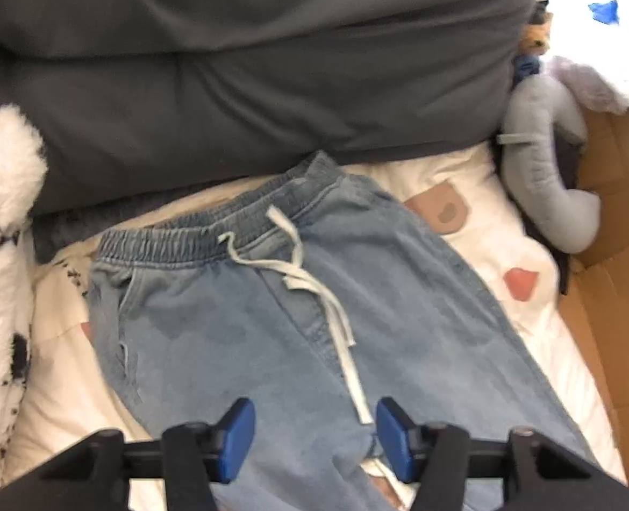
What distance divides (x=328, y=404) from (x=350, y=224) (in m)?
0.21

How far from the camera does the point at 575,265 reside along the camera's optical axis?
0.66m

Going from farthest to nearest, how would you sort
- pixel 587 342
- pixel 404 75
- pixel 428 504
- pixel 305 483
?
1. pixel 587 342
2. pixel 404 75
3. pixel 305 483
4. pixel 428 504

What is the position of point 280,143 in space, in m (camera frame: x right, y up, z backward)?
(-0.039, 0.132, -0.455)

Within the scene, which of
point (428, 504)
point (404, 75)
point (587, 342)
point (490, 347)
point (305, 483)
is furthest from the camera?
point (587, 342)

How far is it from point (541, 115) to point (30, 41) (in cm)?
61.4

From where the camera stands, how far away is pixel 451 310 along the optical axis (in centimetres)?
50.3

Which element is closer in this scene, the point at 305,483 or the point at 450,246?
the point at 305,483

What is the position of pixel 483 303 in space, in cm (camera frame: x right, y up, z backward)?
(23.1, -6.0, -50.7)

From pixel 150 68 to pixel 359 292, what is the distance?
0.33 meters

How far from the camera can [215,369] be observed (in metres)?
0.39

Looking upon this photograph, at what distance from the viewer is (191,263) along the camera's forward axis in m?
0.41

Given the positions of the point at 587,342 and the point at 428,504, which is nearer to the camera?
the point at 428,504

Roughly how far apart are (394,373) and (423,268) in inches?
5.32

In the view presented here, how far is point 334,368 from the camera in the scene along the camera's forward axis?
16.66 inches

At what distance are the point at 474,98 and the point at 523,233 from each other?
21.5 centimetres

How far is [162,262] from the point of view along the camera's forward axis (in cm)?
39.0

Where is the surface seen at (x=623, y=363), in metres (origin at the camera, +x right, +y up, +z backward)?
(0.614, -0.191, -0.592)

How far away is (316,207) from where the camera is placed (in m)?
0.46

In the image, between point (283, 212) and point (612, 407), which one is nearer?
point (283, 212)

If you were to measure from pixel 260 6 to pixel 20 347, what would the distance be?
1.170 feet

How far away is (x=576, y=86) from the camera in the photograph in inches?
19.96

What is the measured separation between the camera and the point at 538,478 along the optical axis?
6.0 centimetres
